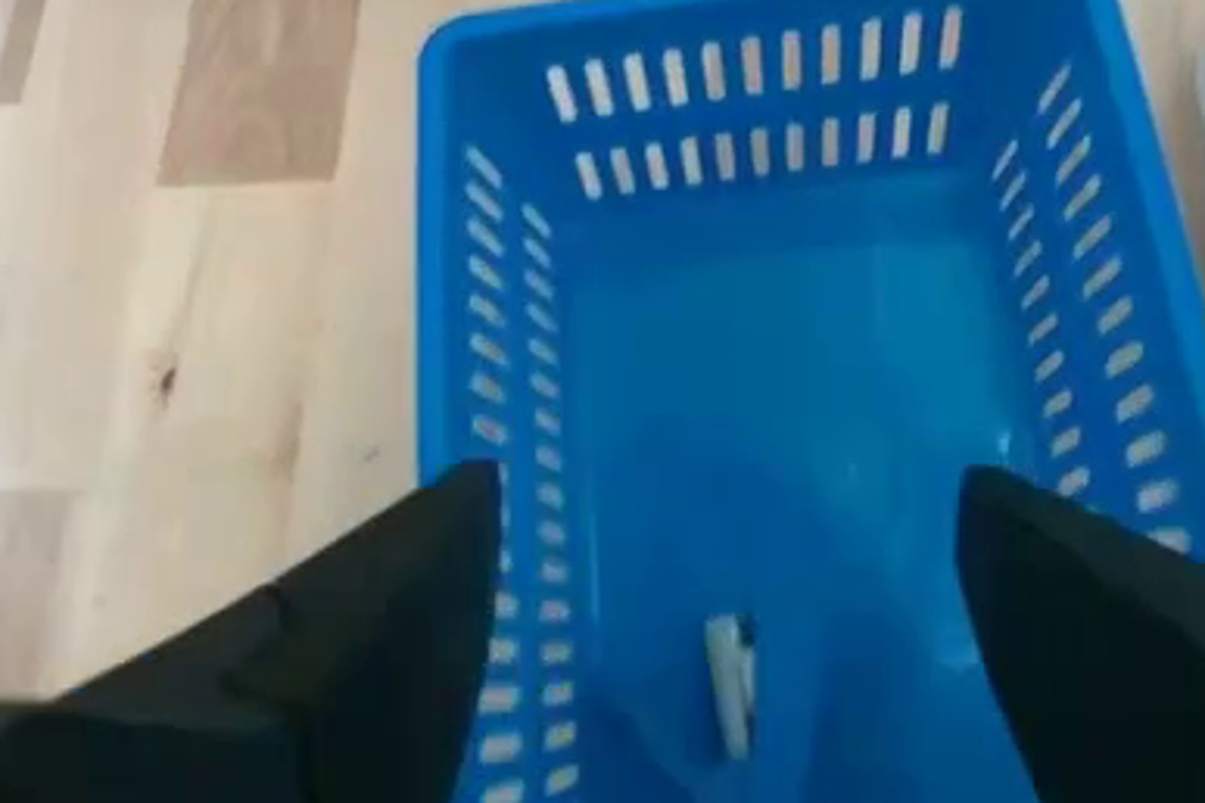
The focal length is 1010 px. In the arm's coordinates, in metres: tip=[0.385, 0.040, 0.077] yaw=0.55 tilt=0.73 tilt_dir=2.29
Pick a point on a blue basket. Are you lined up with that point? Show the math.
Blue basket: at (823, 359)
Going straight down, the gripper lands at: (766, 590)
Gap right in the image ≈ 0.013 m
Gap up in the image ≈ 0.045 m
Image right, in the arm's axes = (cos(yaw), sin(yaw)) = (cos(0.55), sin(0.55)) = (0.853, 0.523)
Image up, in the arm's axes = (-sin(yaw), cos(yaw)) = (-0.523, 0.853)
Move = gap right × image right + gap up × image up = 0.013 × (0.853, 0.523) + 0.045 × (-0.523, 0.853) = (-0.012, 0.045) m
New position = tip + move = (0.385, 0.040) + (-0.012, 0.045) = (0.373, 0.085) m
Distance to move = √((-0.012)² + 0.045²) = 0.047 m
Lined up (within 0.02 m)? 0.047 ≥ 0.02, so no
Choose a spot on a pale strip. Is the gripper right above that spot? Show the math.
Pale strip: at (730, 689)
Going straight down, the gripper lands at: (766, 590)
Gap right in the image ≈ -0.006 m
Gap up in the image ≈ -0.017 m
Image right, in the arm's axes = (cos(yaw), sin(yaw)) = (cos(0.55), sin(0.55)) = (0.853, 0.523)
Image up, in the arm's axes = (-sin(yaw), cos(yaw)) = (-0.523, 0.853)
Move = gap right × image right + gap up × image up = -0.006 × (0.853, 0.523) + (-0.017) × (-0.523, 0.853) = (0.004, -0.018) m
New position = tip + move = (0.385, 0.040) + (0.004, -0.018) = (0.389, 0.022) m
Distance to move = √(0.004² + (-0.018)²) = 0.018 m
Lined up (within 0.02 m)? 0.018 < 0.02, so yes
